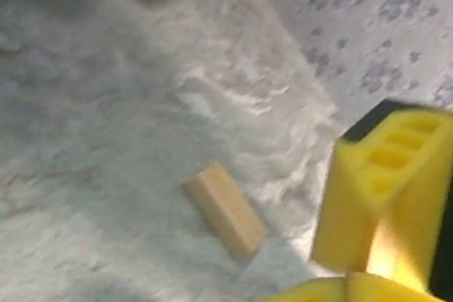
[request] Depth reading at the small tan wooden block?
[reply] about 41.5cm
[request] Can you estimate how long the small tan wooden block is?
[reply] about 6.3cm
